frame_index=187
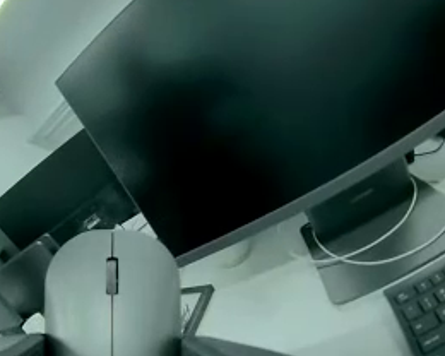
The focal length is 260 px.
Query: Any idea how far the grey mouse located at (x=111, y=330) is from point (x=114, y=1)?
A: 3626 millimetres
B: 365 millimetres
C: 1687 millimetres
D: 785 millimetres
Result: A
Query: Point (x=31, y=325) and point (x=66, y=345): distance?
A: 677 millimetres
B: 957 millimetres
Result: A
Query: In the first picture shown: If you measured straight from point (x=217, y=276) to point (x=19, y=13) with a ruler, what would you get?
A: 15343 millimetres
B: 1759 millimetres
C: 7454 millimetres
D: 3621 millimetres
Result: D
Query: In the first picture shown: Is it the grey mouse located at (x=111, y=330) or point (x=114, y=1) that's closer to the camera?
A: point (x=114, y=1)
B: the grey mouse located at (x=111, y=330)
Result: B
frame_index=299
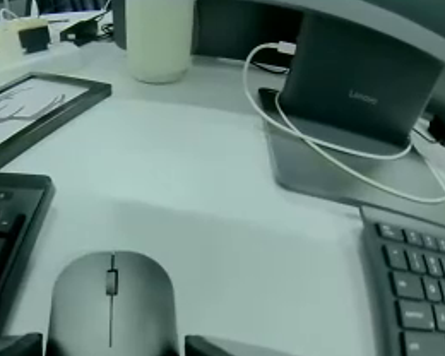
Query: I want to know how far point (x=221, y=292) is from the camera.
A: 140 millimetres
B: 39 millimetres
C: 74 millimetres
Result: A
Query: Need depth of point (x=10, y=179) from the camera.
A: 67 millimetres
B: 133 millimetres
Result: B
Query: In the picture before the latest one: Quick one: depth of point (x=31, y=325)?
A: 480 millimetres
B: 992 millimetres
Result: A
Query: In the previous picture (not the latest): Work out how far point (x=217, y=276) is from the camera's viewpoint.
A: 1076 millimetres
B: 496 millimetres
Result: B
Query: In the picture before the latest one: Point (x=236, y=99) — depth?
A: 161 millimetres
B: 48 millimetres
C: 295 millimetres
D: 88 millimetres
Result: C
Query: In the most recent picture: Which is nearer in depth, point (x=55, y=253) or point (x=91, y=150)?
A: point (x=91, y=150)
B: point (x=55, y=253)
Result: B
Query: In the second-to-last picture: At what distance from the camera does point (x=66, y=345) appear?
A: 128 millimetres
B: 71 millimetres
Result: B
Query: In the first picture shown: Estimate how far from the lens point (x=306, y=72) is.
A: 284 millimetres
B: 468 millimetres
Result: A
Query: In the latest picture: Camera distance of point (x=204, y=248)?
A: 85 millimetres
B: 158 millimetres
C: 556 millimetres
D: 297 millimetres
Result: B
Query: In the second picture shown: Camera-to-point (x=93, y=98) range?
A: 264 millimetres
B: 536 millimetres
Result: A
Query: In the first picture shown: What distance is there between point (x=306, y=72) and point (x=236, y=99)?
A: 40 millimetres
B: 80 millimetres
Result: B
